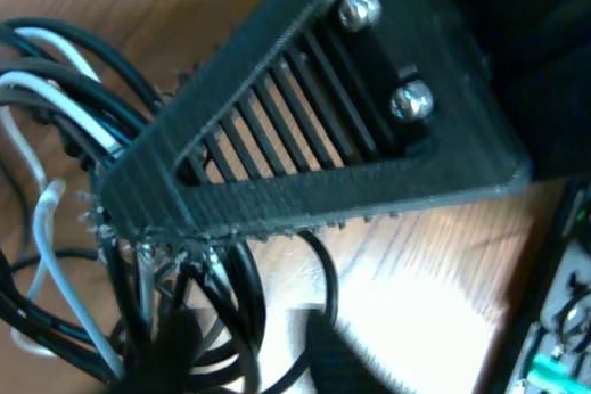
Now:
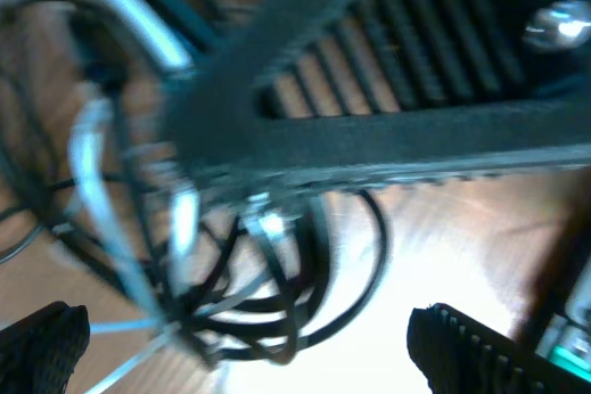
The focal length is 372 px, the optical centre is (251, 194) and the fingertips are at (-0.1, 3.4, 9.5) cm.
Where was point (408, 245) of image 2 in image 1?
[382, 265]
